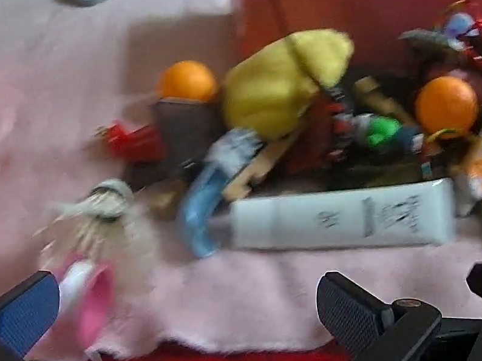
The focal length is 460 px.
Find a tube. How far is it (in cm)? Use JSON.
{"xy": [407, 215], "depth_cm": 23.2}
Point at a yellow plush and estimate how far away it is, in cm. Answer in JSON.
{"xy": [269, 94], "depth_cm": 27.6}
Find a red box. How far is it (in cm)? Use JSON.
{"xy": [373, 2], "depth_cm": 30.4}
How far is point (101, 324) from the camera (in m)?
0.214
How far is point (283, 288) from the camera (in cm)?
22.1
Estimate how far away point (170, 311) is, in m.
0.218
